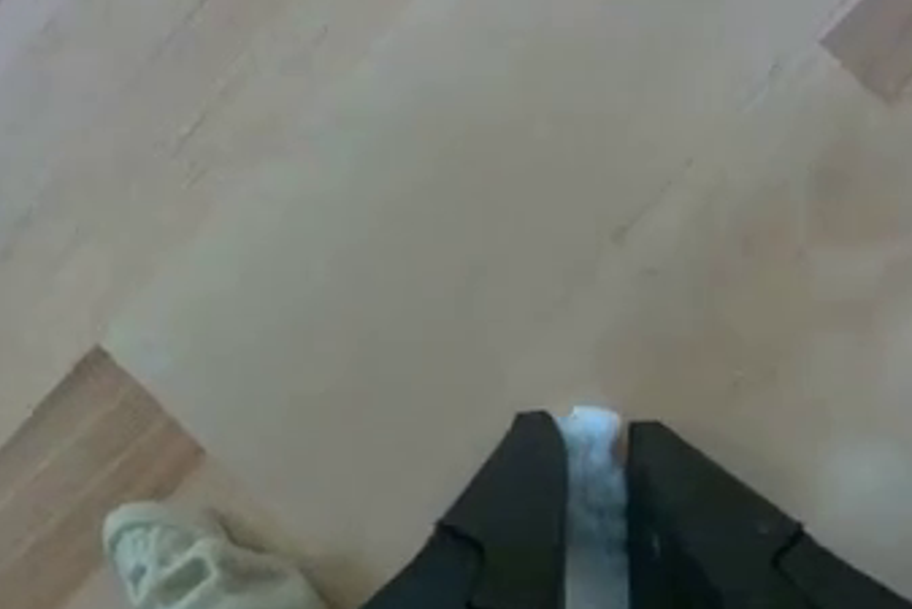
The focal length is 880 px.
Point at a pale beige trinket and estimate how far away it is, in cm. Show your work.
Pixel: (198, 575)
Edges: (119, 572), (302, 565)
Apparent size = √((302 − 119)² + (572 − 565)²) = 183 px
Real size ≈ 2.3 cm
Distance = focal length × real size ÷ apparent size = 880 × 2.3 ÷ 183 = 11.1 cm
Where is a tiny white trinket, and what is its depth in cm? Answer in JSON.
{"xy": [588, 442], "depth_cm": 9.8}
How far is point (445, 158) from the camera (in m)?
0.117
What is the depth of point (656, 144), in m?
0.114
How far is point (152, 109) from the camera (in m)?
0.121
